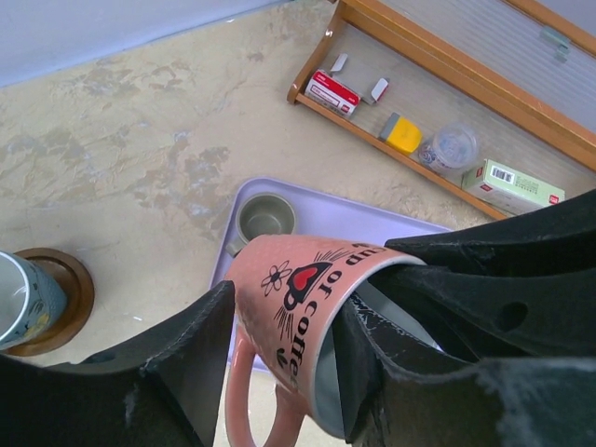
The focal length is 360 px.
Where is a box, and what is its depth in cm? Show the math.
Location: (504, 186)
Edges: (504, 210), (520, 172)
Size in pixels = sqrt((520 - 504)**2 + (210 - 172)**2) = 41 px
Physical size ~ 5.7 cm
Depth = focal length * physical size / size in pixels = 360 * 5.7 / 41 = 50.0 cm
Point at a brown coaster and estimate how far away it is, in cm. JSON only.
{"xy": [71, 275], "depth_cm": 38.3}
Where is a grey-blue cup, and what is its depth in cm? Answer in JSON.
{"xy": [32, 297], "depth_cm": 28.4}
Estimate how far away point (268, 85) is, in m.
0.499
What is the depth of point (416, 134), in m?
0.494
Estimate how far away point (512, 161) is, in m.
0.542
